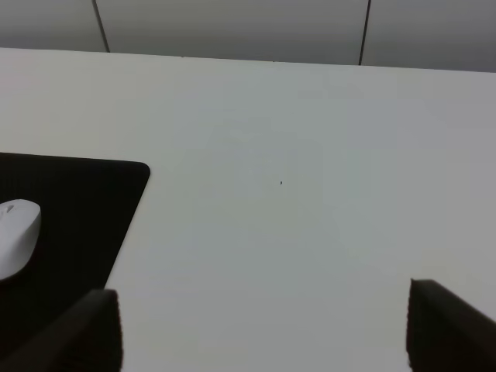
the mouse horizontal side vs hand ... left
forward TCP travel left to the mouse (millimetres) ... 289
